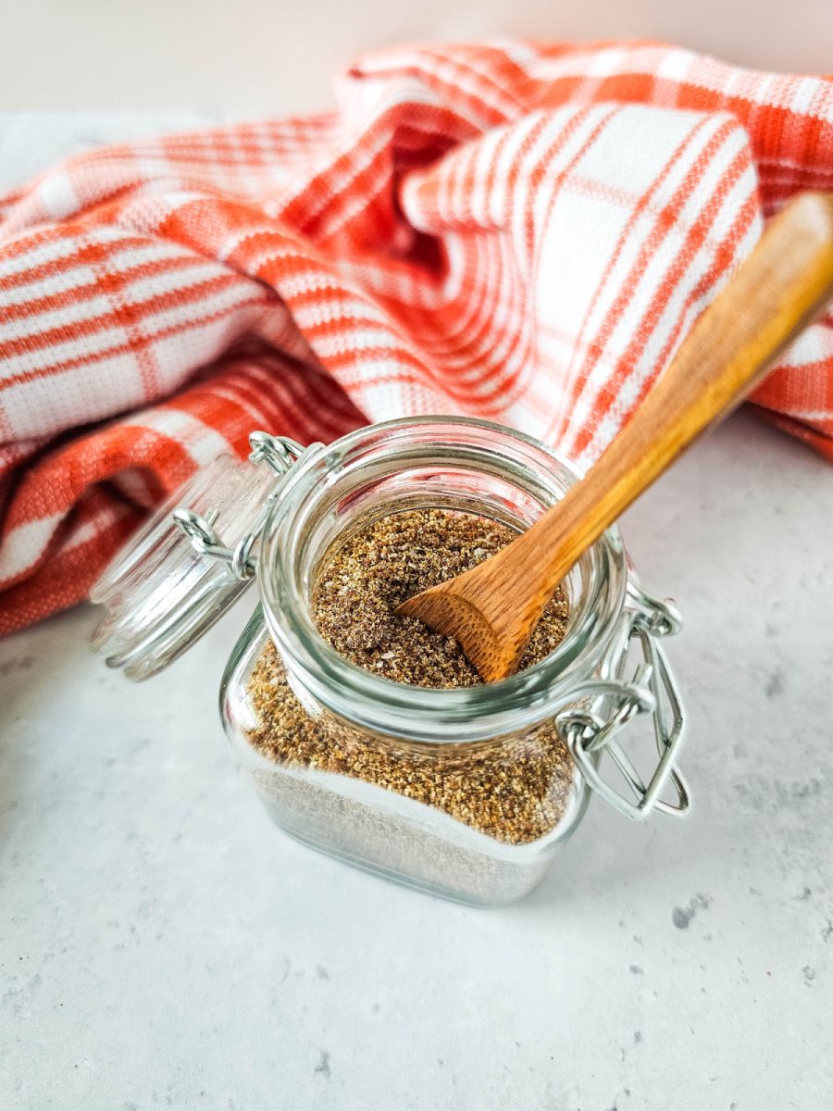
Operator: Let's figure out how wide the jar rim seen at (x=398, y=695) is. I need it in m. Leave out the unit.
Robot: 0.054
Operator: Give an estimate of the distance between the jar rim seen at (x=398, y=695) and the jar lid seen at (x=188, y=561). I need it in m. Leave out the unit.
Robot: 0.054
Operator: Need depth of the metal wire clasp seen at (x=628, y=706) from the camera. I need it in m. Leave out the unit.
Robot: 0.208
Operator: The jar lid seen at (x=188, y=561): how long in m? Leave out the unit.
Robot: 0.050
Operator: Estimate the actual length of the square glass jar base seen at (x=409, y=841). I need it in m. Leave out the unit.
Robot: 0.053
